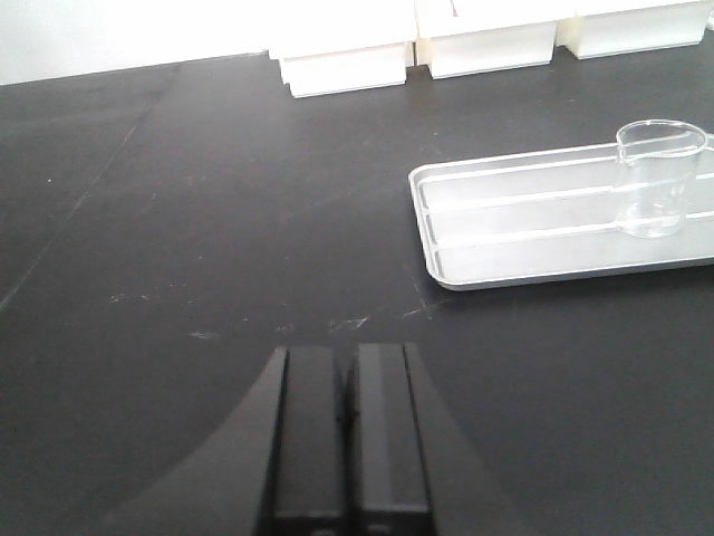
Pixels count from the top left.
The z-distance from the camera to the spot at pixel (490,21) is 55.8 centimetres.
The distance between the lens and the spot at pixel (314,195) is 45.8 centimetres.
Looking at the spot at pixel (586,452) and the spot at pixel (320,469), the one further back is the spot at pixel (586,452).
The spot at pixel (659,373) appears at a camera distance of 27.3 centimetres.
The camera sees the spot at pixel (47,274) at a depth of 41.5 centimetres.
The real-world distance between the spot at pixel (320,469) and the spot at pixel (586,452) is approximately 20.4 centimetres.
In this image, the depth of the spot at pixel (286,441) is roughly 8.8 centimetres.
